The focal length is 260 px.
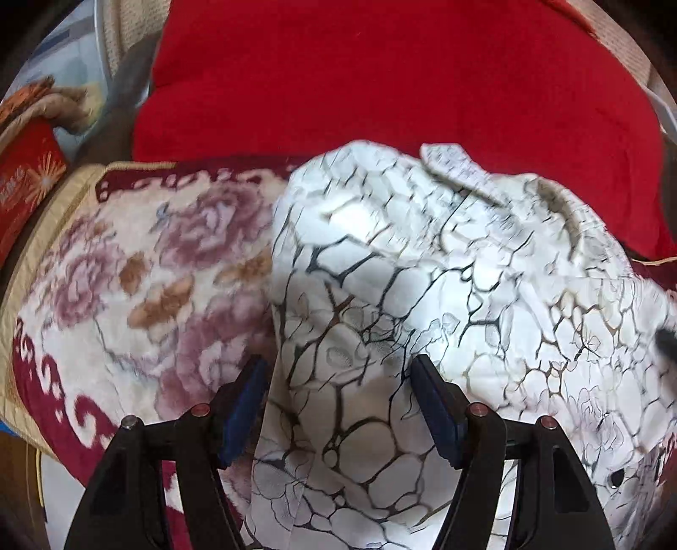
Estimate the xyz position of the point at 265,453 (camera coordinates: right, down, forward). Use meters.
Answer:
(-0.036, 0.082, 0.108)

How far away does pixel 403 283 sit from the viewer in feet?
0.381

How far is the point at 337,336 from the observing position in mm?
117

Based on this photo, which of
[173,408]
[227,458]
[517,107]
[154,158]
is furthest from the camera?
[154,158]

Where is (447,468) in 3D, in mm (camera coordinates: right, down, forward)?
(48, 78, 86)

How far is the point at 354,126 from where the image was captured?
34.3 centimetres

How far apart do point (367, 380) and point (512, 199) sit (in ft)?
1.011

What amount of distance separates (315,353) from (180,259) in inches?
7.67

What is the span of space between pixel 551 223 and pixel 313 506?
0.360m

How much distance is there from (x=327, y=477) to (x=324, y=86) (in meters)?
0.476

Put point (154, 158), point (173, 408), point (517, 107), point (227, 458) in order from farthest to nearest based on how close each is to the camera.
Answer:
point (154, 158) → point (517, 107) → point (173, 408) → point (227, 458)

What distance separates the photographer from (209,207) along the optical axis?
27.9 centimetres

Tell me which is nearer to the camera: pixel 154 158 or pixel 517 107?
pixel 517 107

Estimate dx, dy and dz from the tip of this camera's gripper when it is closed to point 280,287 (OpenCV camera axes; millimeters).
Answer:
(-30, -36, 4)

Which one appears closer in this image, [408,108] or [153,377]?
[153,377]

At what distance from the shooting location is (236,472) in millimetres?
122

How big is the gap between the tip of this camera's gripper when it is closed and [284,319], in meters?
0.033

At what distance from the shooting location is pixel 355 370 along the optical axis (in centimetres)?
11.0

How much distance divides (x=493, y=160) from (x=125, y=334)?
531 millimetres

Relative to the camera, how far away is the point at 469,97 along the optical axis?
300 millimetres

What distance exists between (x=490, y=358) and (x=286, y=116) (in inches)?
16.69

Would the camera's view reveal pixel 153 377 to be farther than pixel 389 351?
Yes

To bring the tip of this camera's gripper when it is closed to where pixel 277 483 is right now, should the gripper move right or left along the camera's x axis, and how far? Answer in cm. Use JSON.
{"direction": "left", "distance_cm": 3.0}

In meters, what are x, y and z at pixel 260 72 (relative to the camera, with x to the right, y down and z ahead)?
(-0.136, -0.385, 0.325)

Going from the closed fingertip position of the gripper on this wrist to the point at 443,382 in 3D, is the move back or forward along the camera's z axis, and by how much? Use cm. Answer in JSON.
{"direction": "back", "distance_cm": 4.3}

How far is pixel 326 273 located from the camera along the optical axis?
124mm

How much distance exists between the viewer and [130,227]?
0.267 meters
